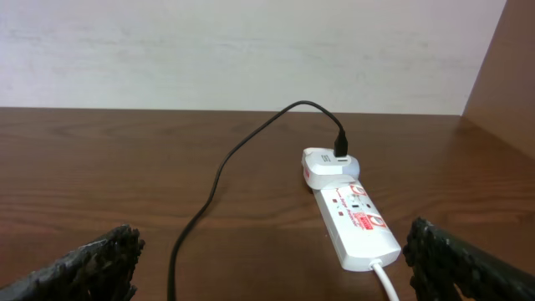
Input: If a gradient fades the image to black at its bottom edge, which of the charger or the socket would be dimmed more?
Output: the socket
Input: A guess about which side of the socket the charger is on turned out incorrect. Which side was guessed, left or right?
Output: right
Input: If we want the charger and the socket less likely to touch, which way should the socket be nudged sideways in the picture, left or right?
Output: right
